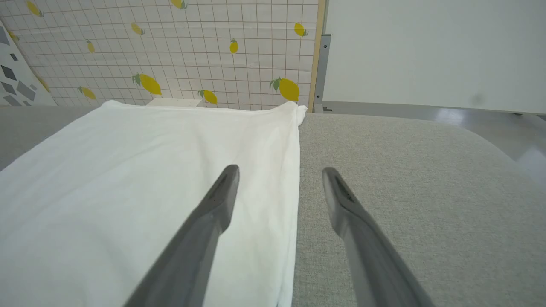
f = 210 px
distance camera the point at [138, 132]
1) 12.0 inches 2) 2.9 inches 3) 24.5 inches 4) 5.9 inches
1
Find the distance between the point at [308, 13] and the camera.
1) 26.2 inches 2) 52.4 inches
1
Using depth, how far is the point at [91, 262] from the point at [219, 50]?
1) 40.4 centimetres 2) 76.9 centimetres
2
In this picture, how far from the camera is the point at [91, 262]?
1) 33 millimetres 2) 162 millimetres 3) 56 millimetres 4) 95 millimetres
2
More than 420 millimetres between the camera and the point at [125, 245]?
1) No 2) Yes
1
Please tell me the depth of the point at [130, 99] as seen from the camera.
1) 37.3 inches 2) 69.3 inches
1
